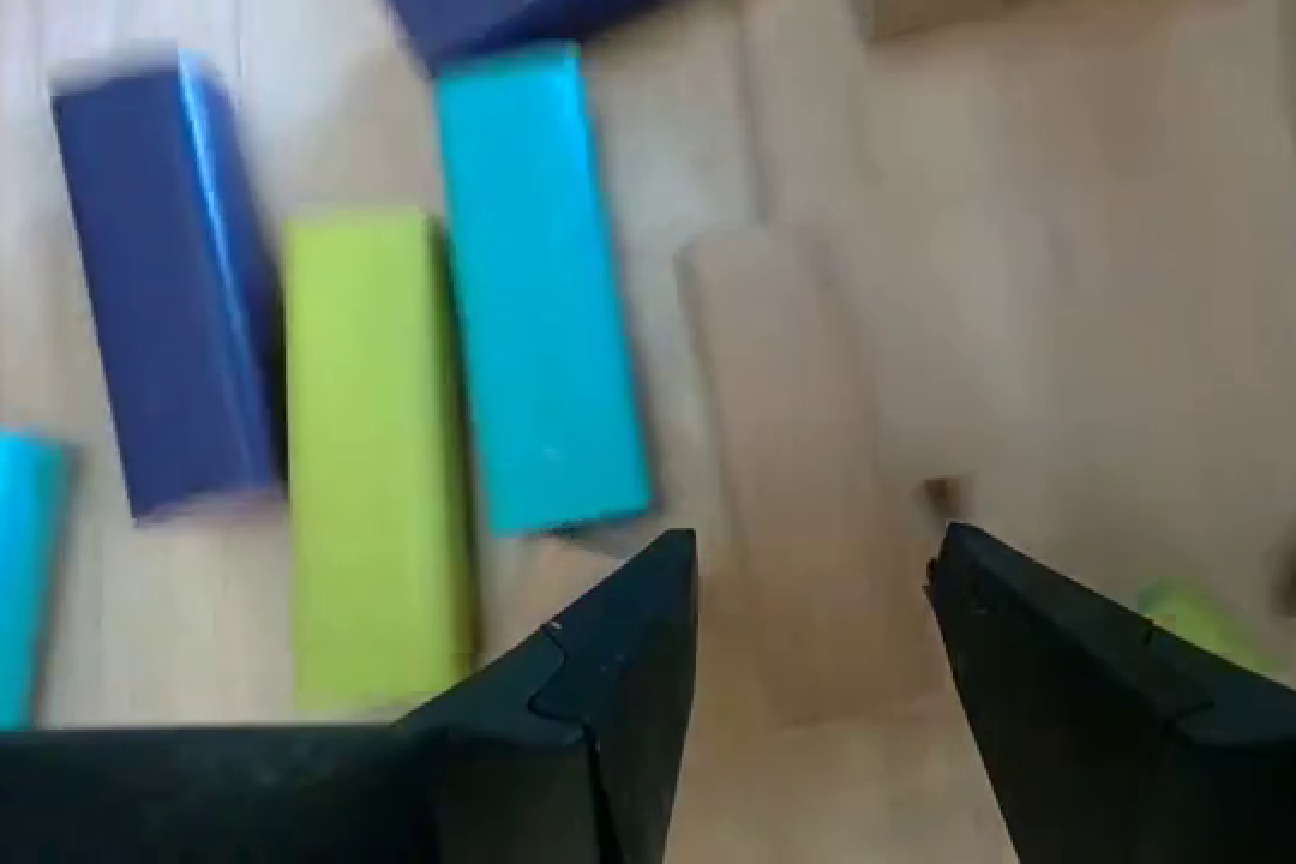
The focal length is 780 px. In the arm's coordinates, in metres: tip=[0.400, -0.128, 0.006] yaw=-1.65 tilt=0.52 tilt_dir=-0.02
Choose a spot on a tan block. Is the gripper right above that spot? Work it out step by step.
Tan block: at (778, 433)
Going straight down, the gripper lands at: (821, 562)
Offset right in the image ≈ -0.007 m
Offset up in the image ≈ 0.021 m
Image right, in the arm's axes = (cos(yaw), sin(yaw)) = (cos(-1.65), sin(-1.65)) = (-0.079, -0.997)
Image up, in the arm's axes = (-sin(yaw), cos(yaw)) = (0.997, -0.079)
Move = offset right × image right + offset up × image up = -0.007 × (-0.079, -0.997) + 0.021 × (0.997, -0.079) = (0.021, 0.005) m
Target = tip + move = (0.400, -0.128) + (0.021, 0.005) = (0.421, -0.123) m
Length of the move = √(0.021² + 0.005²) = 0.022 m
Lined up (within 0.02 m)? 0.022 ≥ 0.02, so no
